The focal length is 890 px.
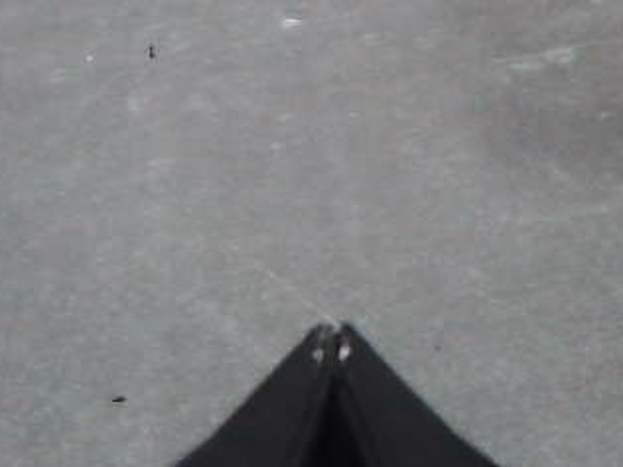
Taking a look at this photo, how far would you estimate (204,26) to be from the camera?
485 millimetres

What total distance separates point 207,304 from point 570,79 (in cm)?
20.0

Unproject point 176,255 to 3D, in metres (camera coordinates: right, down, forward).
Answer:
(-0.050, 0.008, 0.333)

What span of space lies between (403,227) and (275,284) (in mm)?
53

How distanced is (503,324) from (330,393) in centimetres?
18.6

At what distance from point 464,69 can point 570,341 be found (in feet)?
0.580

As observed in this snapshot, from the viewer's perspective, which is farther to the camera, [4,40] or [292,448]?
[4,40]

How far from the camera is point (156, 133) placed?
404mm

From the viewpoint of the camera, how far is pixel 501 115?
0.382m

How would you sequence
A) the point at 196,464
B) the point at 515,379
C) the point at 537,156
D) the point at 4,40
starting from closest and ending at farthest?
the point at 196,464 → the point at 515,379 → the point at 537,156 → the point at 4,40

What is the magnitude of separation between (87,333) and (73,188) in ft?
0.298

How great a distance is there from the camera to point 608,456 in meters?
0.245

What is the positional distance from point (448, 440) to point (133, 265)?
0.818ft

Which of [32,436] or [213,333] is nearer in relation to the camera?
[32,436]

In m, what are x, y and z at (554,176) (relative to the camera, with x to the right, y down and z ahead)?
(0.095, -0.022, 0.345)

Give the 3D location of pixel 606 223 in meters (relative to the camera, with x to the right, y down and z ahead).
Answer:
(0.106, -0.004, 0.319)

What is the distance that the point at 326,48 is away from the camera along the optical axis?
450mm

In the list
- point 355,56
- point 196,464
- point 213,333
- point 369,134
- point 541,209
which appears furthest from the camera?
point 355,56

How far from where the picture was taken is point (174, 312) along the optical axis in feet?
1.015

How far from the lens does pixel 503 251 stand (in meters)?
0.314

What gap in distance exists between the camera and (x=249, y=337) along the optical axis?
0.971 feet

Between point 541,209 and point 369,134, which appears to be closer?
point 541,209

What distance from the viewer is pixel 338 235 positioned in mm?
332
